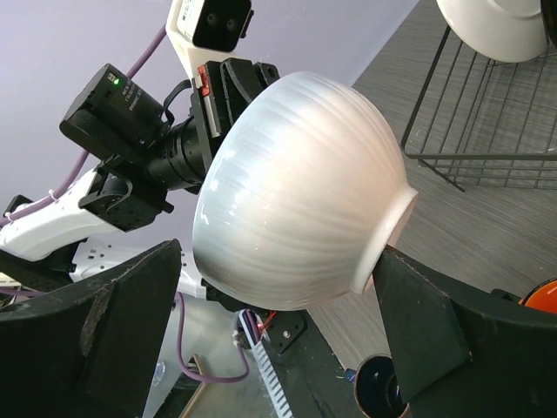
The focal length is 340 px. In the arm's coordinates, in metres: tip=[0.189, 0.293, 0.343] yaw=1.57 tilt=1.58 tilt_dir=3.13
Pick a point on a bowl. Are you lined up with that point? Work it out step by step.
Bowl: pixel (296, 192)
Where the gripper would land, going straight down: (273, 249)
Offset right in the image ~ 0.032 m
Offset up in the image ~ -0.001 m
Image right, in the arm's axes = (cos(yaw), sin(yaw)) = (cos(1.57), sin(1.57)) = (0.001, 1.000)
Image up, in the arm's axes = (-sin(yaw), cos(yaw)) = (-1.000, 0.001)
Move = offset right * image right + offset up * image up = 0.032 * (0.001, 1.000) + (-0.001) * (-1.000, 0.001) = (0.001, 0.032) m
Goal = tip + move = (0.189, 0.293) + (0.001, 0.032) = (0.190, 0.325) m
Length of the move = sqrt(0.001**2 + 0.032**2) = 0.032 m
Lined up (within 0.02 m)? 0.032 >= 0.02, so no
